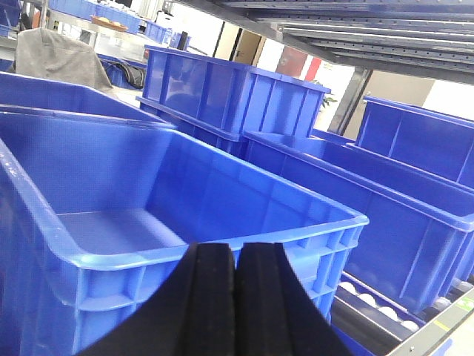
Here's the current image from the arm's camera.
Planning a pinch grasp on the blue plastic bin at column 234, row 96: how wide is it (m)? Roughly 0.153 meters.
